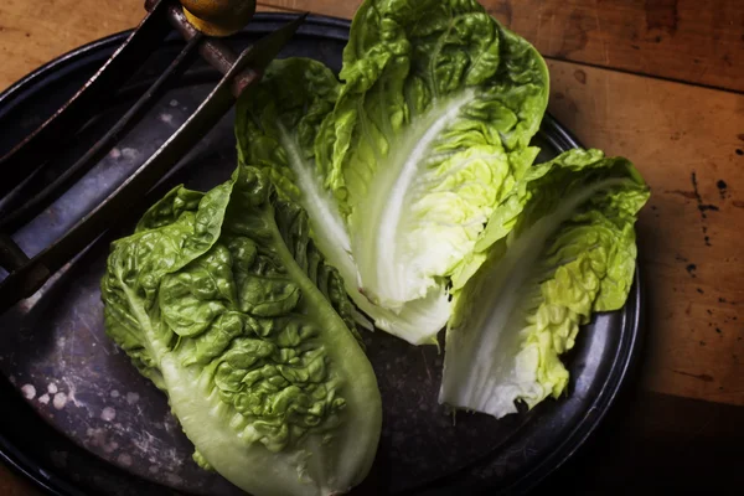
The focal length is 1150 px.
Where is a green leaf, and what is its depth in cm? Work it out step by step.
Pixel: (542, 279)
Edge pixels: (468, 408), (614, 158)
Size in the image = √((614 − 468)² + (408 − 158)²) = 290 px
Physical size ≈ 12.7 cm
Depth = focal length × physical size / size in the image = 1150 × 12.7 / 290 = 50.4 cm
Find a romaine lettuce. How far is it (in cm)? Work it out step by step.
Pixel: (246, 337)
Edge pixels: (164, 199), (340, 491)
Size in the image = √((340 − 164)² + (491 − 199)²) = 341 px
Physical size ≈ 13.2 cm
Depth = focal length × physical size / size in the image = 1150 × 13.2 / 341 = 44.5 cm
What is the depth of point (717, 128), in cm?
56.5
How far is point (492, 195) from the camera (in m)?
0.510
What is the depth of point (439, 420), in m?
0.500
